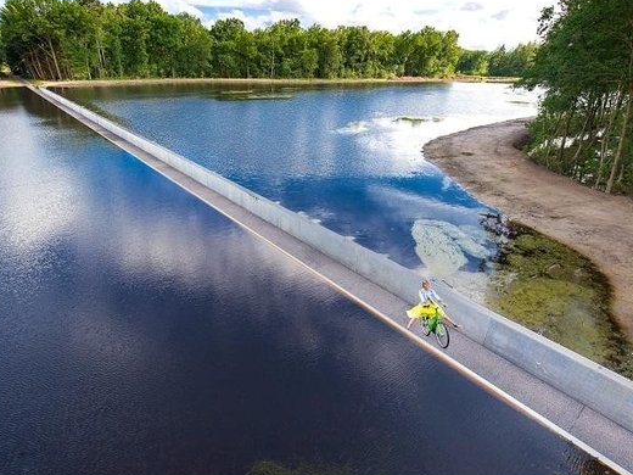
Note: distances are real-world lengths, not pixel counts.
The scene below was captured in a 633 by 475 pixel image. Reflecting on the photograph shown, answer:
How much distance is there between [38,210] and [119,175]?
7128mm

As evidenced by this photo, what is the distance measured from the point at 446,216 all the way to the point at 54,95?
7277 cm

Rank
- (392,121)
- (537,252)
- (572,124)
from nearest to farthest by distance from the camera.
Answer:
1. (537,252)
2. (572,124)
3. (392,121)

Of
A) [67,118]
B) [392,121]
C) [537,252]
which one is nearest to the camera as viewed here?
[537,252]

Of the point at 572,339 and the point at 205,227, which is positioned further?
the point at 205,227

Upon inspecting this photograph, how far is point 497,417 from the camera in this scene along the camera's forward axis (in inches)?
383

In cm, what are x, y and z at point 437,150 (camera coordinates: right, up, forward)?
(1318, 951, 4349)

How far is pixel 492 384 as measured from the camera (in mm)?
10697

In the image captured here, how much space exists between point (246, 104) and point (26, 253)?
60077mm

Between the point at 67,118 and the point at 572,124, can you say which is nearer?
the point at 572,124

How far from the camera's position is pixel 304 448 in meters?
8.79

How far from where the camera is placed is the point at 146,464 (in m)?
8.23

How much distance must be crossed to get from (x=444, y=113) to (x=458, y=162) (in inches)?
1600

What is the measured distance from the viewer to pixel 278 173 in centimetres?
3304

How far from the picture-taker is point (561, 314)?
47.6 feet

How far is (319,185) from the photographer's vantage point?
30265 millimetres

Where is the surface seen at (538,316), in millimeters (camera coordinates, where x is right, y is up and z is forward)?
(7914, -2805, 14308)

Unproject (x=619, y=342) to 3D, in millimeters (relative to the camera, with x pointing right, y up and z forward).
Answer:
(9807, -3422, 13109)

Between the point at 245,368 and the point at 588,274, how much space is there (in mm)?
15818

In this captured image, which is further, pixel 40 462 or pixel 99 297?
pixel 99 297

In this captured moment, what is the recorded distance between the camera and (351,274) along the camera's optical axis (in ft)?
52.7

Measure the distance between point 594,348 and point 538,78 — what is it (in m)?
32.6

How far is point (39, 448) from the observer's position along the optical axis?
27.8 feet
